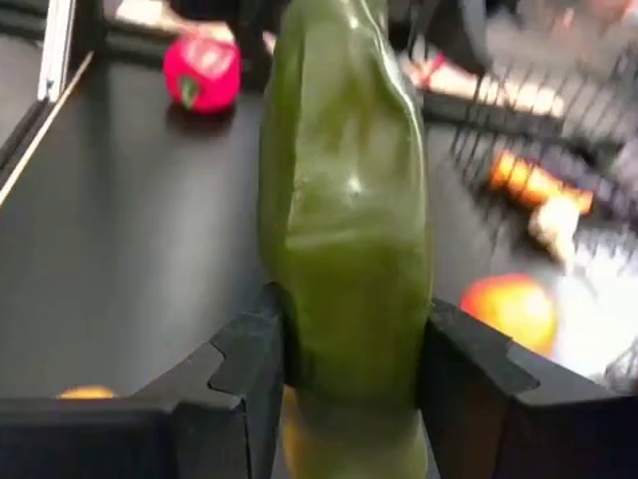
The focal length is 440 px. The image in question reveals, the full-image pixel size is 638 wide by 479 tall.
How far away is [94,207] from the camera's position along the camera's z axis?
0.381 metres

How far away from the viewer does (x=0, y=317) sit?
0.299 m

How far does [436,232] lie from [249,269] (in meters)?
0.211

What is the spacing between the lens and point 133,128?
1.517 feet

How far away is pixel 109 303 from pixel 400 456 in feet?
0.934

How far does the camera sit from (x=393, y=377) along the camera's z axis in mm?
94

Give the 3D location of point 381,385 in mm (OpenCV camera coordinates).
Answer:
(13, 31, 94)

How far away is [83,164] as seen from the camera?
411 millimetres

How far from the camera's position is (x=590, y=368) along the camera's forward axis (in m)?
0.406

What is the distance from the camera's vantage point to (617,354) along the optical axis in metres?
0.427

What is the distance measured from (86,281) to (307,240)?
302 mm

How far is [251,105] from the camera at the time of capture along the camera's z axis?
547 millimetres

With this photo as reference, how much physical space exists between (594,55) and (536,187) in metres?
3.896

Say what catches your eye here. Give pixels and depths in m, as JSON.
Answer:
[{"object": "green cucumber", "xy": [343, 199], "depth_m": 0.088}]

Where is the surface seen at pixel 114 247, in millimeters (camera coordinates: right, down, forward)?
(-169, 6, 360)

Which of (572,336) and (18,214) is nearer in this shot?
(18,214)

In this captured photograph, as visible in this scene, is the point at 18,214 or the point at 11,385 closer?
the point at 11,385

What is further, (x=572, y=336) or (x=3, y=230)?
(x=572, y=336)
